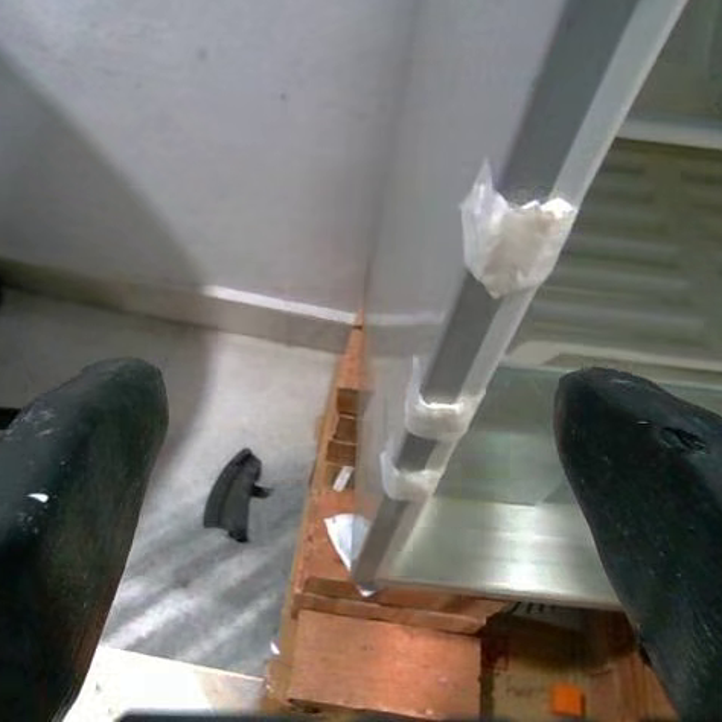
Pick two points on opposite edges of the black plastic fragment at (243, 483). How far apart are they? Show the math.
Physical size ~ 10.8 cm
Edges: (223, 529), (255, 456)
Apparent size = sqrt((255 - 223)**2 + (529 - 456)**2) = 80 px
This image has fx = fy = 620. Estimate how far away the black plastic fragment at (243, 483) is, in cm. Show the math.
Depth = focal length * physical size / apparent size = 620 * 10.8 / 80 = 83.7 cm
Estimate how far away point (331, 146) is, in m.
0.716
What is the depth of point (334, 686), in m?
0.654
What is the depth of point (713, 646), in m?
0.063
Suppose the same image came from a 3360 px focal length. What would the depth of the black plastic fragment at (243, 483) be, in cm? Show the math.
Depth = focal length * physical size / apparent size = 3360 * 10.8 / 80 = 453.6 cm
